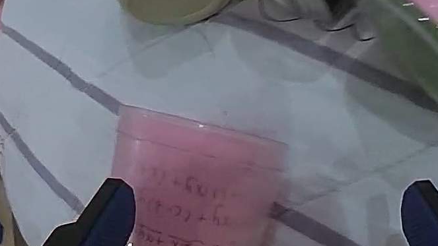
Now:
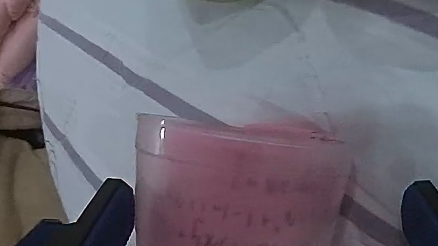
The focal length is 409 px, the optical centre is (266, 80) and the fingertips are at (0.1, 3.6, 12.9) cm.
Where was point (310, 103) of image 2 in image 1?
[214, 104]
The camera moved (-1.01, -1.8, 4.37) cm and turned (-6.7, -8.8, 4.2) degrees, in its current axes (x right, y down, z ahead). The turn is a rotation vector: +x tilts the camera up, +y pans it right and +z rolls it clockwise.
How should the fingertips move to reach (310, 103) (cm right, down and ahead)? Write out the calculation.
Match in image 1: (214, 104)
Lens distortion: small
Without the rotation = (214, 104) rotated by (6.7, 8.8, -4.2) degrees = (277, 57)
Parallax in y = 57 - 103 = -46 px
Pixels from centre = 57 - 80 = -23 px
Depth = (focal length * move down - pixels from centre * move ahead) / parallax = (409 * (-1.8) - (-23) * 4.37) / (-46) = (-736.2 - (-100.51)) / (-46) = -635.69 / (-46) = 13.8 cm
Right of the camera = (x - centre x) * depth / focal length = (310 - 266) * 13.8 / 409 = 1.5 cm
Down from the camera = (y - centre y) * depth / focal length = (103 - 80) * 13.8 / 409 = 0.8 cm
From the fingertips = (right, down, depth) - fingertips = (1.5, 0.8, 13.8) - (0.1, 3.6, 12.9) = (1.4, -2.8, 0.9) cm
Would the fingertips close on that exact spot? no
